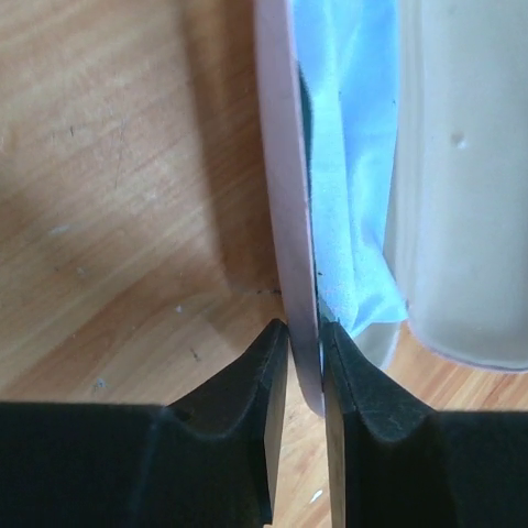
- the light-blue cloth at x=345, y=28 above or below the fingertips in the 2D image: above
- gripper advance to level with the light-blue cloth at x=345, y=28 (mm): 62
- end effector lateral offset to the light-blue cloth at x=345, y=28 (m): right by 0.011
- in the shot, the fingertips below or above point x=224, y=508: above
